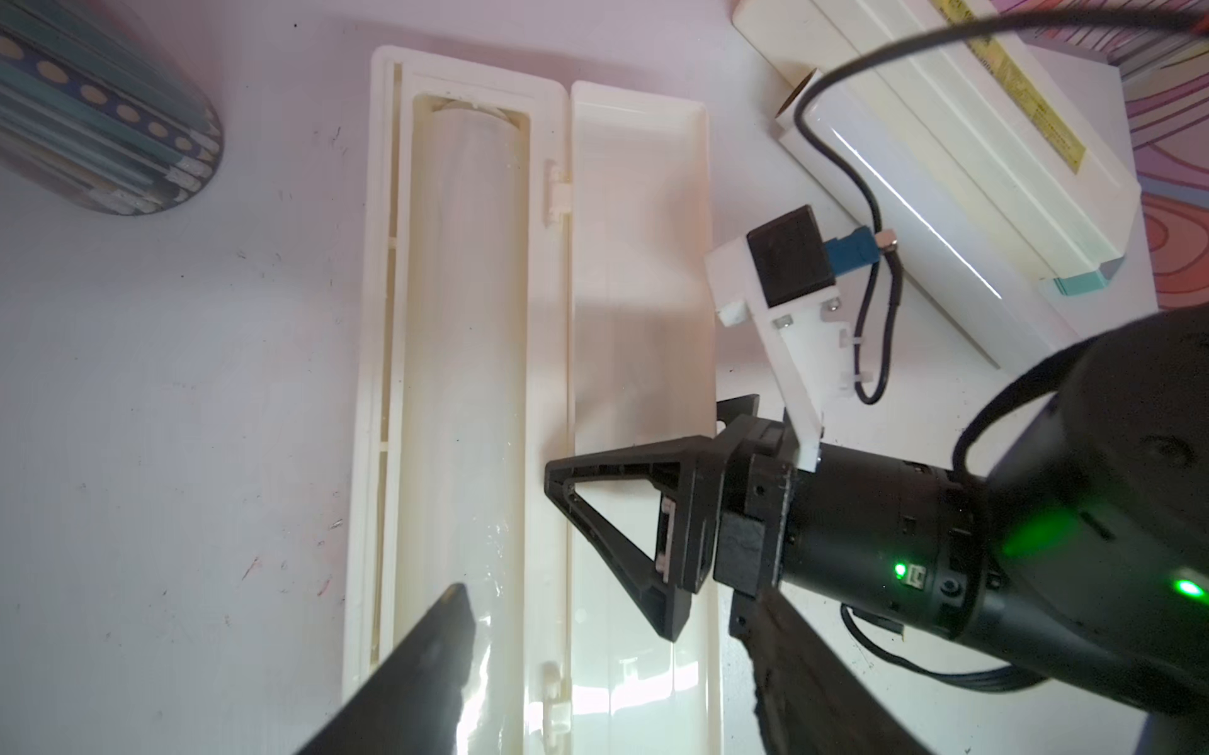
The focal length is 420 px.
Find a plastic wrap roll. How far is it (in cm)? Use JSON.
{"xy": [463, 365], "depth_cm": 20.4}
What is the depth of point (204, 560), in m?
0.219
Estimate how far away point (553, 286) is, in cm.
21.4
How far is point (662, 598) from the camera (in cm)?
15.2
